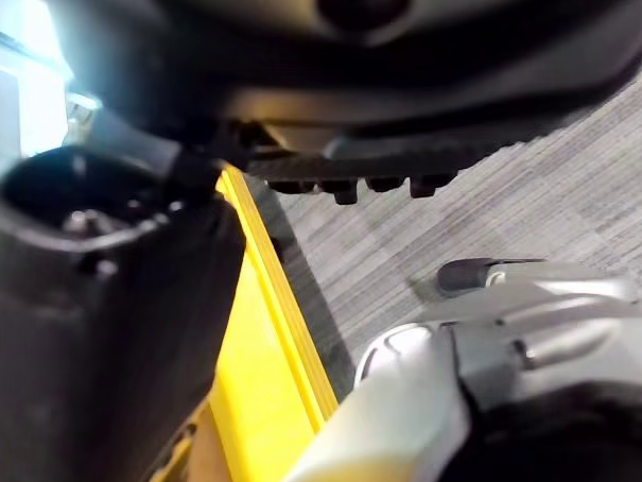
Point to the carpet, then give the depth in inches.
[491, 202], 22.5 inches

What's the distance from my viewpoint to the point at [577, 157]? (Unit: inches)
20.5

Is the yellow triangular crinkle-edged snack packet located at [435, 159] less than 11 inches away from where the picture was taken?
Not in the image

